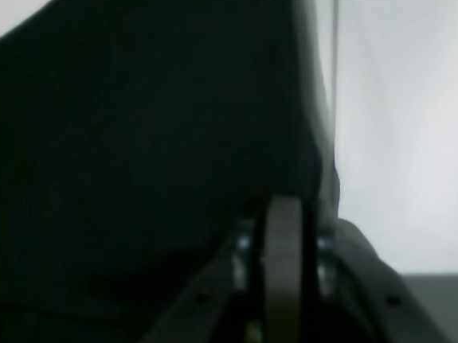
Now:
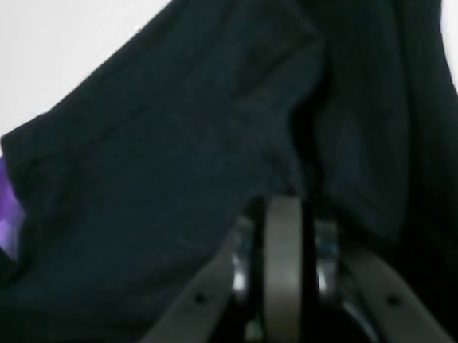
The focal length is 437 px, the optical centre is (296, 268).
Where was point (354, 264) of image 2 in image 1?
on the gripper
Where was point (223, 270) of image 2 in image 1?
on the gripper
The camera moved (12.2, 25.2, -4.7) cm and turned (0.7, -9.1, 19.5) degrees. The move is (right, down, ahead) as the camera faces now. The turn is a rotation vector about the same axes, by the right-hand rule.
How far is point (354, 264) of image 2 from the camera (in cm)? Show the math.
Same point in image 1: it moves with the camera, so can't triangulate
Depth ≈ 9.8 cm
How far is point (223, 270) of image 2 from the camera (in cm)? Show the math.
Same point in image 1: it moves with the camera, so can't triangulate
Depth ≈ 9.6 cm
